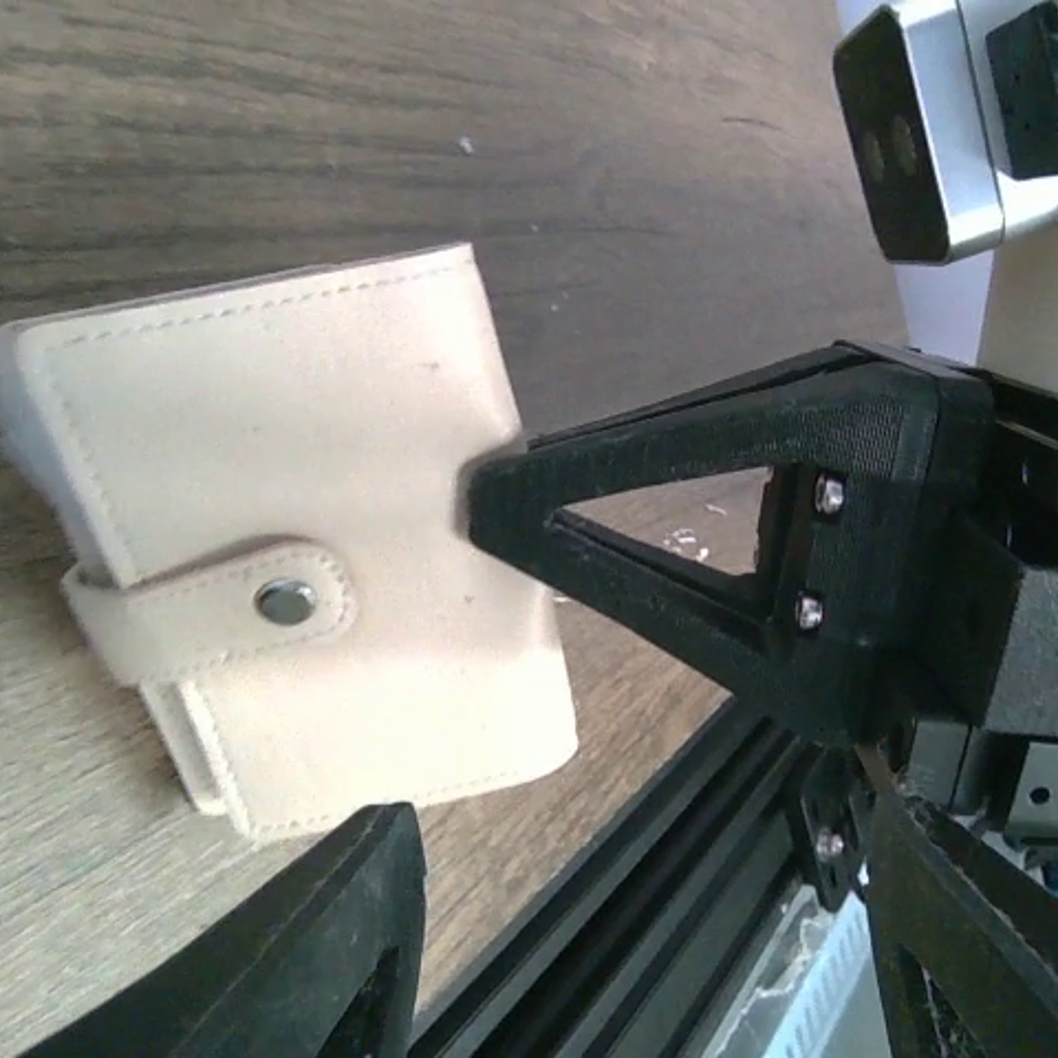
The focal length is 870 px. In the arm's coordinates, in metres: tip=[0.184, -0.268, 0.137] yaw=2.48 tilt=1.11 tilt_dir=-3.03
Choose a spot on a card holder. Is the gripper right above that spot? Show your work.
Card holder: at (252, 450)
Going straight down, the gripper lands at: (105, 808)
Error right in the picture ~ -0.009 m (as if seen from straight overhead; perspective puts the point's pixel right of the landing spot)
Error up in the picture ~ 0.059 m
Picture right, in the arm's axes = (cos(yaw), sin(yaw)) = (cos(2.48), sin(2.48)) = (-0.789, 0.614)
Picture up, in the arm's axes = (-sin(yaw), cos(yaw)) = (-0.614, -0.789)
Move = error right * picture right + error up * picture up = -0.009 * (-0.789, 0.614) + 0.059 * (-0.614, -0.789) = (-0.029, -0.052) m
Goal = tip + move = (0.184, -0.268) + (-0.029, -0.052) = (0.155, -0.320) m
Distance to move = sqrt((-0.029)**2 + (-0.052)**2) = 0.060 m
Lined up (within 0.02 m)? 0.060 >= 0.02, so no
